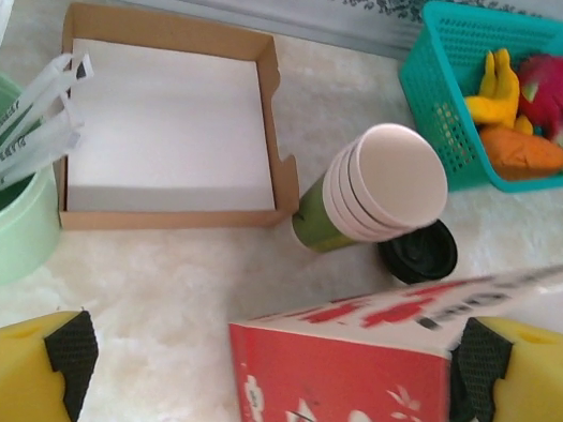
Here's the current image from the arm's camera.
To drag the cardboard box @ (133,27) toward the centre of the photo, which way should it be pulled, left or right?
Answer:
Right
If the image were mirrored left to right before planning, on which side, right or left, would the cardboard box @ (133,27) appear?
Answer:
Right
